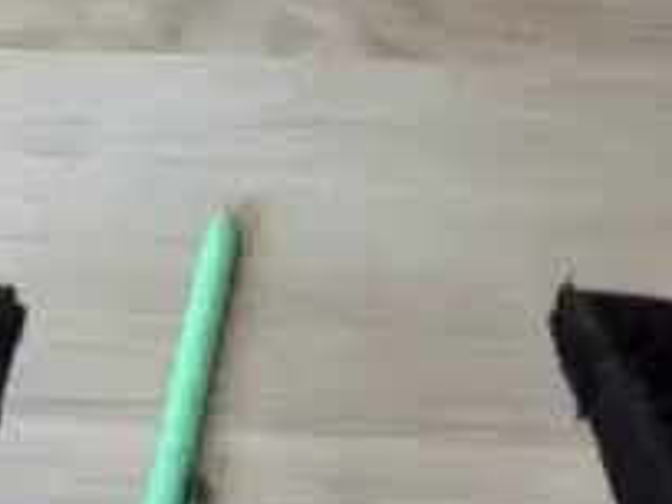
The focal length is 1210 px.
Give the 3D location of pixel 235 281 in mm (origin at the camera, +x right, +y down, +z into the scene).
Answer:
(-30, 9, 360)

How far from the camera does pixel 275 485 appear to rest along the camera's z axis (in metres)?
0.33

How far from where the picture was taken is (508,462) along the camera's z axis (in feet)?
1.09

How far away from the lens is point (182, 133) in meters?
0.39

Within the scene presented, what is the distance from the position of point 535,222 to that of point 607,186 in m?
0.03

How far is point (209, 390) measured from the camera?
1.114 ft

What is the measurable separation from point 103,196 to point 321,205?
0.07 metres

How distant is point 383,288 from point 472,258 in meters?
0.03

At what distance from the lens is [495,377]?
0.34 metres

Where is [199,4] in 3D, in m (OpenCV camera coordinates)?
(-0.048, -0.087, 0.416)

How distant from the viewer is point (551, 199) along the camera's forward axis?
37.2cm

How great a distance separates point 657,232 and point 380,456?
109 millimetres

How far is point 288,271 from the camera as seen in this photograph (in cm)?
36.2

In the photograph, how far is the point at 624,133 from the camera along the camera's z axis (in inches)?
15.11

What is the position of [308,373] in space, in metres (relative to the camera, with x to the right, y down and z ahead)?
(-0.008, 0.035, 0.345)

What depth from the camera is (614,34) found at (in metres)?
0.41

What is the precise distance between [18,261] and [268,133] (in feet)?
0.29

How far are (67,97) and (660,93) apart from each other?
19.4 cm
